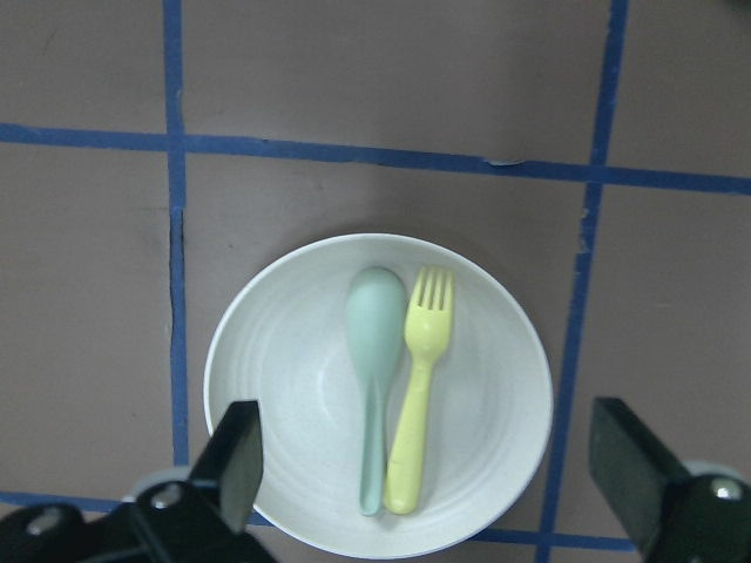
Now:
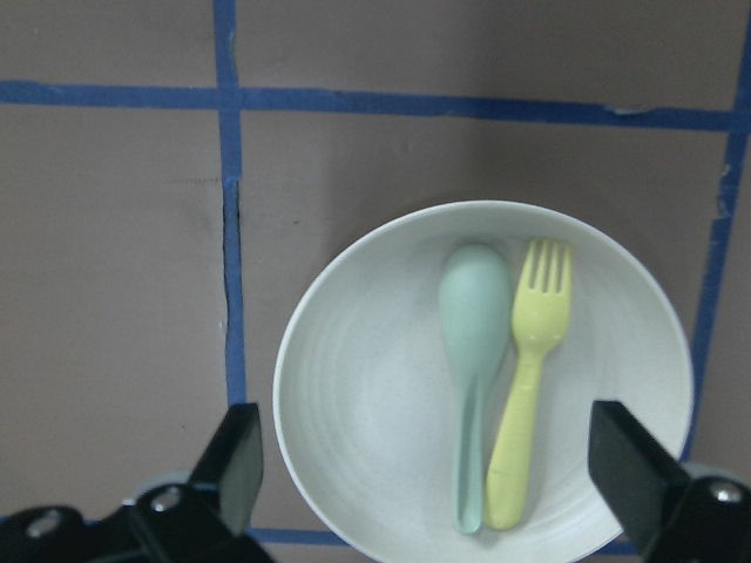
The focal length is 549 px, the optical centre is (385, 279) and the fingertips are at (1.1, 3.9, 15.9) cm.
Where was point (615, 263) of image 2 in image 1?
[488, 289]
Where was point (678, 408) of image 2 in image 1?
[543, 411]
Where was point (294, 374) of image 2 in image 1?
[224, 373]
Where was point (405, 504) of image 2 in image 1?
[318, 489]
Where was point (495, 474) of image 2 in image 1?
[395, 464]
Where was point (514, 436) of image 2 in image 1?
[410, 432]
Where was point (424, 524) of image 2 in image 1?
[334, 507]
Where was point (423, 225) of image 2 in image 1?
[331, 251]
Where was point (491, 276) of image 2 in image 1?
[389, 294]
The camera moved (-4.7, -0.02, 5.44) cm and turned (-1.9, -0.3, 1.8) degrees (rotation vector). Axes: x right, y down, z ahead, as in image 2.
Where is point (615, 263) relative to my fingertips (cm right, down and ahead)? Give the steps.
Same point in image 1: (488, 289)
Lens distortion: small
Without the rotation = (488, 289) rotated by (1.9, 0.3, -1.8) degrees = (491, 268)
Disparity in x = 491 − 615 = -124 px
Pixels from centre = 491 − 385 = 106 px
Depth = (focal length × move right − pixels from centre × move ahead) ÷ disparity = (549 × (-4.7) − 106 × 5.44) ÷ (-124) = (-2580.3 − 576.64) ÷ (-124) = -3156.94 ÷ (-124) = 25.5 cm
Right of the camera = (x − centre x) × depth ÷ focal length = (615 − 385) × 25.5 ÷ 549 = 10.7 cm
Down from the camera = (y − centre y) × depth ÷ focal length = (263 − 279) × 25.5 ÷ 549 = -0.7 cm
Offset = (right, down, depth) − fingertips = (10.7, -0.7, 25.5) − (1.1, 3.9, 15.9) = (9.6, -4.6, 9.6) cm
If I closed now, would that point be between the fingertips? no
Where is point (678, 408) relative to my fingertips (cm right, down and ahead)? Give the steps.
Same point in image 1: (543, 411)
Lens distortion: small
Without the rotation = (543, 411) rotated by (1.9, 0.3, -1.8) degrees = (549, 387)
Disparity in x = 549 − 678 = -129 px
Pixels from centre = 549 − 385 = 164 px
Depth = (focal length × move right − pixels from centre × move ahead) ÷ disparity = (549 × (-4.7) − 164 × 5.44) ÷ (-129) = (-2580.3 − 892.16) ÷ (-129) = -3472.46 ÷ (-129) = 26.9 cm
Right of the camera = (x − centre x) × depth ÷ focal length = (678 − 385) × 26.9 ÷ 549 = 14.4 cm
Down from the camera = (y − centre y) × depth ÷ focal length = (408 − 279) × 26.9 ÷ 549 = 6.3 cm
Offset = (right, down, depth) − fingertips = (14.4, 6.3, 26.9) − (1.1, 3.9, 15.9) = (13.3, 2.4, 11.0) cm
If I closed now, would that point be between the fingertips? no
